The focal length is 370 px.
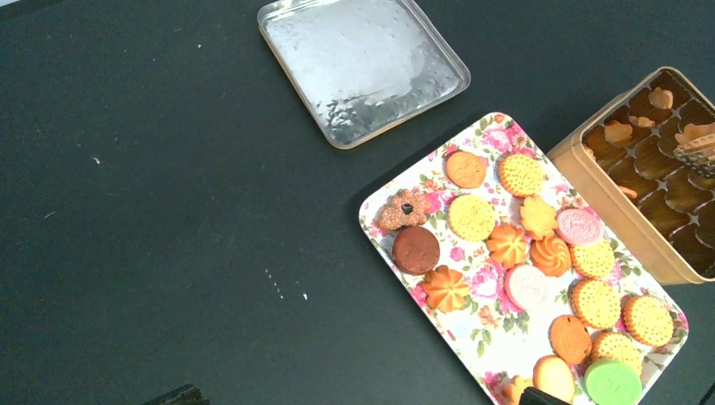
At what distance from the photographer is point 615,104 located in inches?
14.85

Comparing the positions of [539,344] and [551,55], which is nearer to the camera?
[539,344]

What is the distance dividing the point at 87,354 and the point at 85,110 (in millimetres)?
221

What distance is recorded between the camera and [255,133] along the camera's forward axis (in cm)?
36.4

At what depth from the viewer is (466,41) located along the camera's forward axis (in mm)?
441

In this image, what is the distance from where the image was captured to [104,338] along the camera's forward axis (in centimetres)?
29.2

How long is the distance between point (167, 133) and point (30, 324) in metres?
0.190

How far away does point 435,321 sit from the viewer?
12.70 inches

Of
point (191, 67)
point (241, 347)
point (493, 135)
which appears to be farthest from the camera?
point (493, 135)

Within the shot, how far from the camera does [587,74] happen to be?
1.496ft

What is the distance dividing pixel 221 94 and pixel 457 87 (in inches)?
10.03

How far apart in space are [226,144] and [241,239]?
95mm

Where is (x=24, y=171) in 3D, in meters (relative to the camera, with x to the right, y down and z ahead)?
(-0.296, -0.030, 0.320)

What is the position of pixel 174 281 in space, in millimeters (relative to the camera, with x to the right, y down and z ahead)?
(-160, 65, 313)

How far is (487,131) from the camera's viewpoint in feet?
1.325

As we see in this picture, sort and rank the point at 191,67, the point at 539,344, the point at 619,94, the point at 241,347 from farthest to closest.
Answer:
the point at 619,94 > the point at 191,67 > the point at 539,344 > the point at 241,347

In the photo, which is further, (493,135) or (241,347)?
(493,135)

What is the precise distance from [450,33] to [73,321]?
477mm

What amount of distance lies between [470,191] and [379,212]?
0.327 feet

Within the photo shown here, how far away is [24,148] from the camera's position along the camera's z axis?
1.069 feet

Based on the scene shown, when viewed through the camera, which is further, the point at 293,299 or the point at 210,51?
the point at 210,51

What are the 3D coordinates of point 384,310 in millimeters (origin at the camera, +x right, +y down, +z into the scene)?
(21, 95, 332)

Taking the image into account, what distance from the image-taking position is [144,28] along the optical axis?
380 mm
